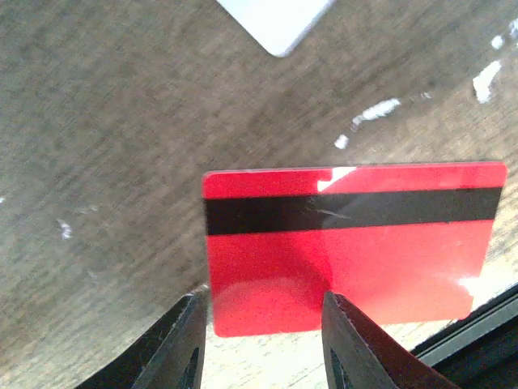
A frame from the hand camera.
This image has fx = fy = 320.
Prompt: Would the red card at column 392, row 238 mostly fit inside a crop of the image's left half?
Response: No

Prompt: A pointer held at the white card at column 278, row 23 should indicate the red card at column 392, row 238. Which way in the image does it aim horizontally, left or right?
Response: Right

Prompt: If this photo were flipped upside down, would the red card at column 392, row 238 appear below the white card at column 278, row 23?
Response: No

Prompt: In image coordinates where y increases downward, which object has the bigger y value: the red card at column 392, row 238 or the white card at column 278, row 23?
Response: The red card

